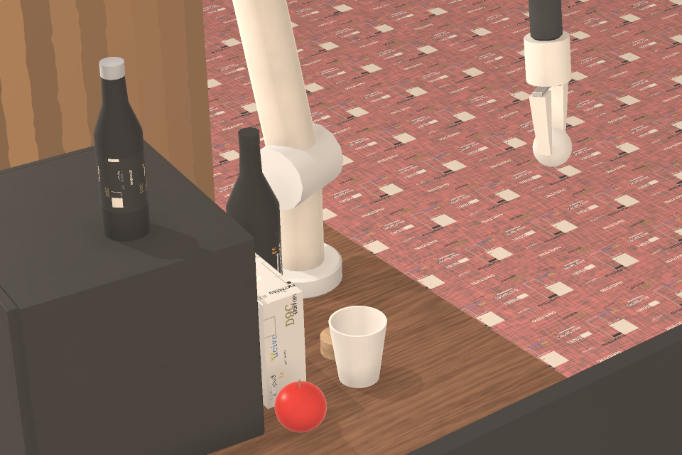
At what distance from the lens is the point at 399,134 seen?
4633mm

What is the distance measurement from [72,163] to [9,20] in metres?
0.46

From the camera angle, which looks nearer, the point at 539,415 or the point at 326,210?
the point at 539,415

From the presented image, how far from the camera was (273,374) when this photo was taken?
245.1 cm

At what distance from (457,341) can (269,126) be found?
1.342ft

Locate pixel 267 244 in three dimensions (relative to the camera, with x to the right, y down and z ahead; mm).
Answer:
(-104, 24, 2584)

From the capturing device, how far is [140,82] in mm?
3033

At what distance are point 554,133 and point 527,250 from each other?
5.680 ft

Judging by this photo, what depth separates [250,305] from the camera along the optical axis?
2319mm

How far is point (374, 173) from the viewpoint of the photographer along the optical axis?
4445 millimetres

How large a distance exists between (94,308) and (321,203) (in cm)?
58.3

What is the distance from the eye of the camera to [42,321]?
2168 mm

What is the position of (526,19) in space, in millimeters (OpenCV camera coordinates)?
(533, -599, 5264)

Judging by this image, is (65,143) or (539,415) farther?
(65,143)

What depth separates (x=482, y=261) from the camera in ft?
13.33

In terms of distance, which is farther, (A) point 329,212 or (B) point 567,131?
(B) point 567,131

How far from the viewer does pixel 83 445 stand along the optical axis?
7.466 feet

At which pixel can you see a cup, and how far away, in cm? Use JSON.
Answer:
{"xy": [358, 344], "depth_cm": 246.5}
